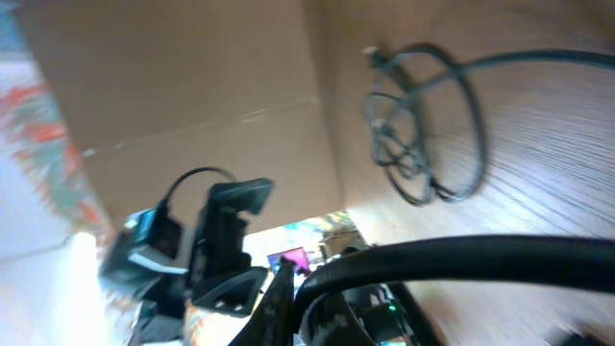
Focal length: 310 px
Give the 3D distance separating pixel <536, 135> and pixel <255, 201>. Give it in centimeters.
27.1 centimeters
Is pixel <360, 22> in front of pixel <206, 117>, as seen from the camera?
Yes
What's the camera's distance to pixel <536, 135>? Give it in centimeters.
19.6 centimeters
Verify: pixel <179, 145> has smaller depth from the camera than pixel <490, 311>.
No
